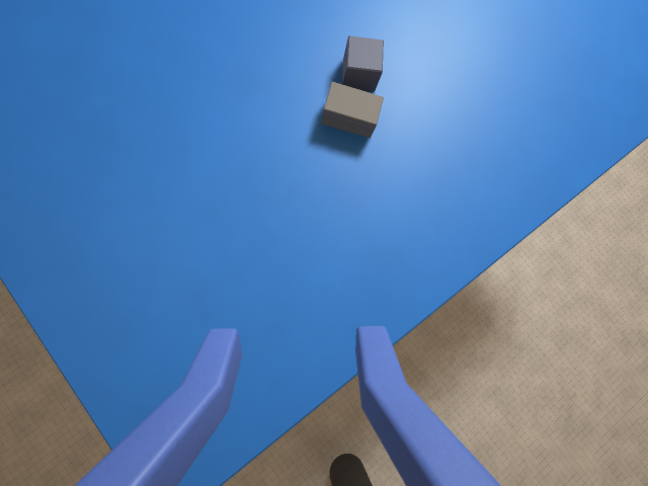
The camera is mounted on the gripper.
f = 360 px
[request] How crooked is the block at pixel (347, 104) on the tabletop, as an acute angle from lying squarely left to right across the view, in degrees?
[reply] 15
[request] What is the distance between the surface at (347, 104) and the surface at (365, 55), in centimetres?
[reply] 5.5
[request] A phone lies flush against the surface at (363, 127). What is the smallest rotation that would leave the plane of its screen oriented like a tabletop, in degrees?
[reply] 89
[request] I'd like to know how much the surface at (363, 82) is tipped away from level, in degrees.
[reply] 90
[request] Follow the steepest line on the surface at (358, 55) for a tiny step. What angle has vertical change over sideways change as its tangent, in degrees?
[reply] 0
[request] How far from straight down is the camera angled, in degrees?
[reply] 11
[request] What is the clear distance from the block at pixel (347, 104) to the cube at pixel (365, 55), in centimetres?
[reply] 1.5
